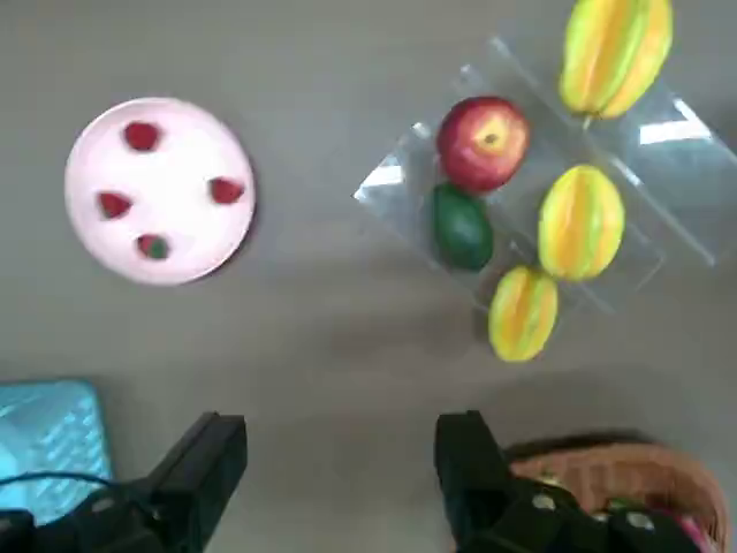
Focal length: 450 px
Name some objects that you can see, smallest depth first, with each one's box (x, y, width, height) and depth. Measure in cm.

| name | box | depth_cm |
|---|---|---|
| red apple | [436, 97, 94, 97] | 36.0 |
| light blue plastic basket | [0, 380, 113, 144] | 43.8 |
| green avocado | [432, 183, 62, 89] | 44.9 |
| red strawberry | [123, 121, 38, 31] | 47.4 |
| red strawberry | [97, 191, 35, 28] | 48.7 |
| red strawberry | [208, 177, 36, 27] | 48.7 |
| pink plate | [66, 98, 190, 188] | 49.7 |
| red strawberry | [136, 234, 34, 26] | 49.8 |
| clear plastic tray | [355, 40, 309, 272] | 52.1 |
| brown wicker basket | [511, 444, 220, 109] | 58.1 |

